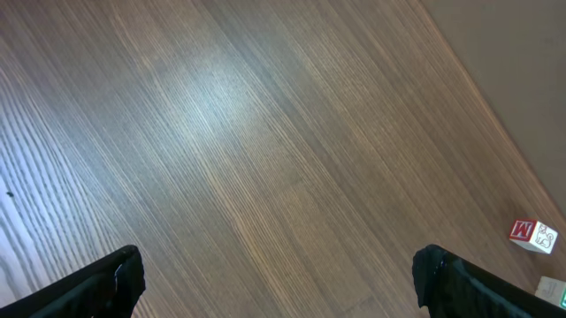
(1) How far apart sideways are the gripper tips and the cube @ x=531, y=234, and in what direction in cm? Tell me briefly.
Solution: 30.6 cm right, more or less.
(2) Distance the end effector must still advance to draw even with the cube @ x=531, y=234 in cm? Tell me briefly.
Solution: About 20.3 cm along the axis.
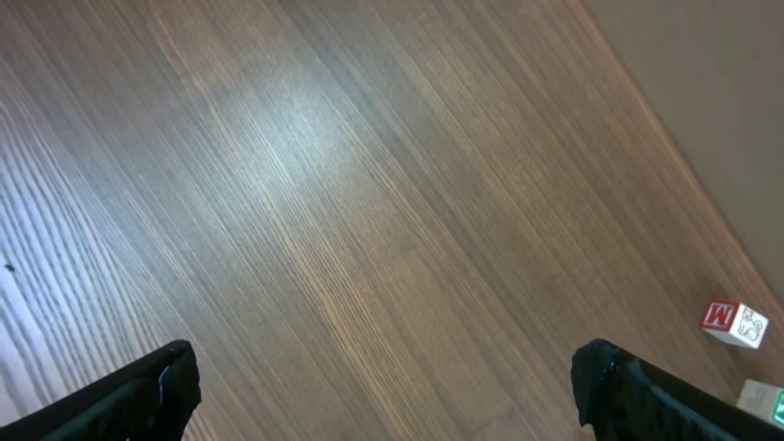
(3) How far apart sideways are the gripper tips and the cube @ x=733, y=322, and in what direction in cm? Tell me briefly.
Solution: 30.1 cm right, more or less.
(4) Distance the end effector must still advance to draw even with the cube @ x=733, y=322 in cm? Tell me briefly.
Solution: About 20.3 cm along the axis.
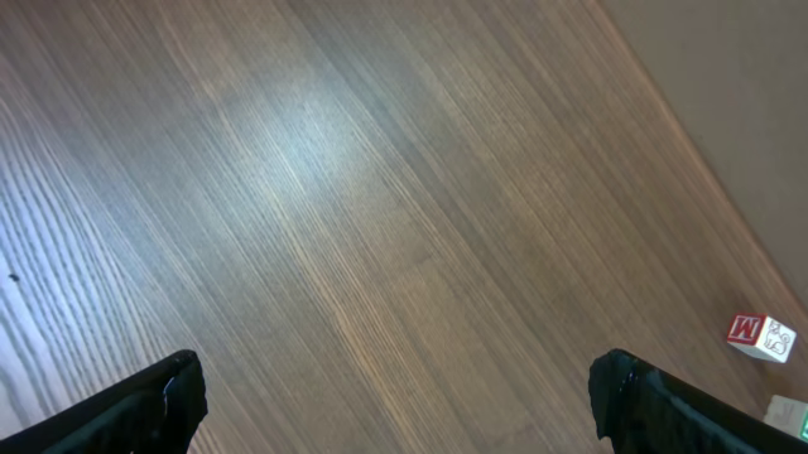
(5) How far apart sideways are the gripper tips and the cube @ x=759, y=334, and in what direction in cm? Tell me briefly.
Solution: 30.6 cm right, more or less.
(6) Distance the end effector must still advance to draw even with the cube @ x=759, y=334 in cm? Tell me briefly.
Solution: About 20.3 cm along the axis.
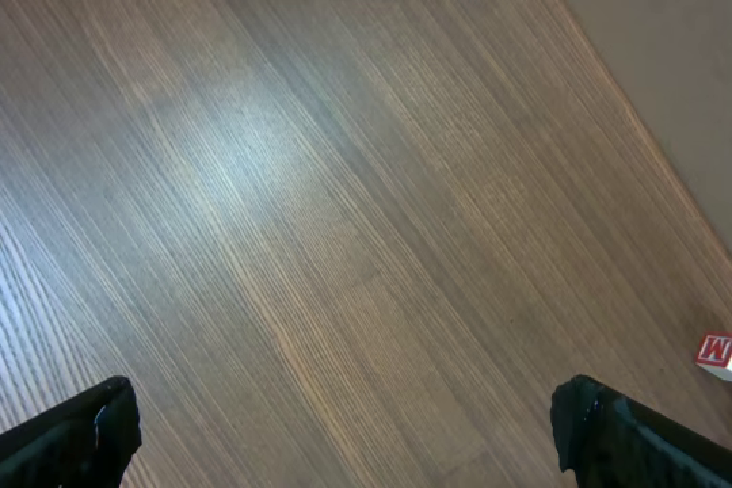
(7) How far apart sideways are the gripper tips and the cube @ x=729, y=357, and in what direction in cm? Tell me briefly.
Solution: 30.4 cm right, more or less.
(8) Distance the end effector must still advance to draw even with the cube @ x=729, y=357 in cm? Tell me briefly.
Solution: About 20.5 cm along the axis.
